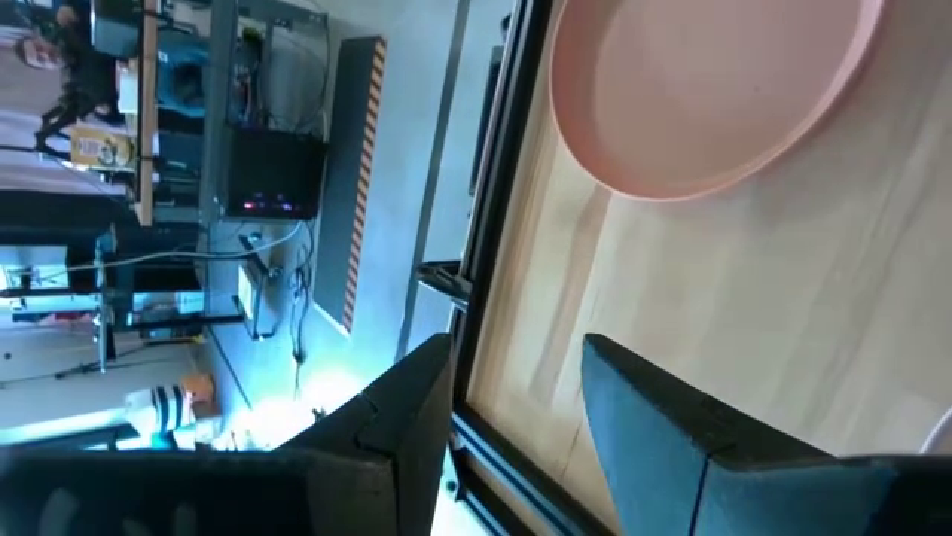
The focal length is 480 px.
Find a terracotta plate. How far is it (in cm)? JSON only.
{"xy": [699, 82], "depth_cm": 28.2}
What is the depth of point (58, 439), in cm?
451.0
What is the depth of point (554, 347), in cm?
37.4
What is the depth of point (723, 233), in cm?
27.5
